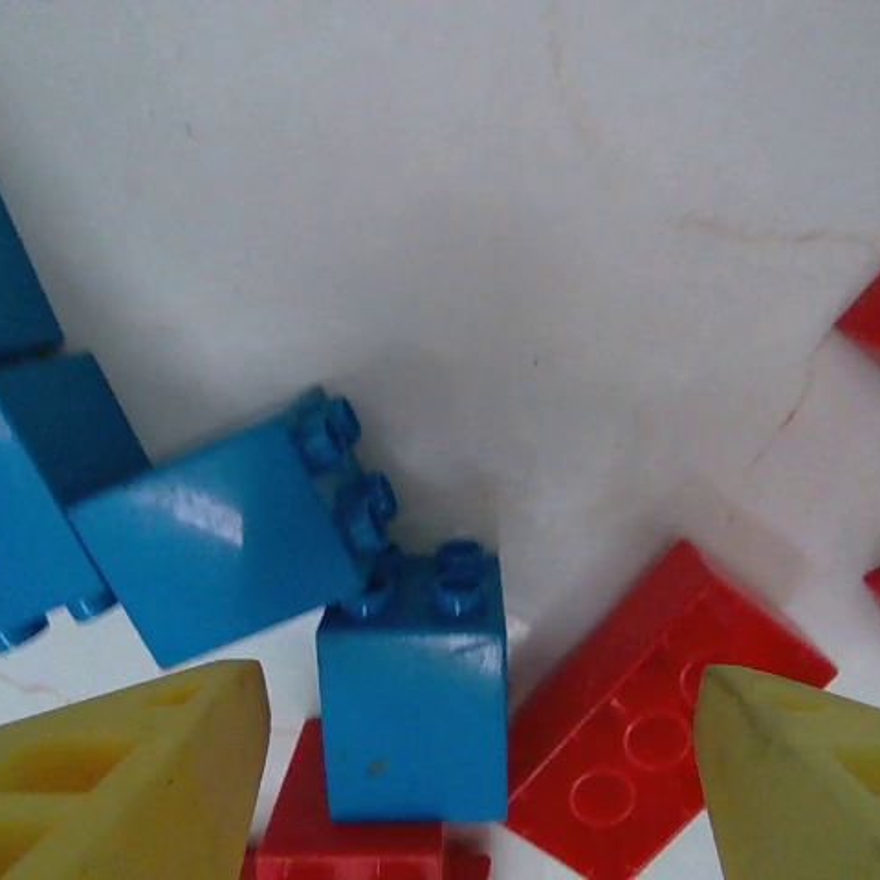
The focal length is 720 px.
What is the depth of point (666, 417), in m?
0.14
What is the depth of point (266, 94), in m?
0.13
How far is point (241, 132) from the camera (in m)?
0.13
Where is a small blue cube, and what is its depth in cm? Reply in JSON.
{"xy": [415, 715], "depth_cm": 12.2}
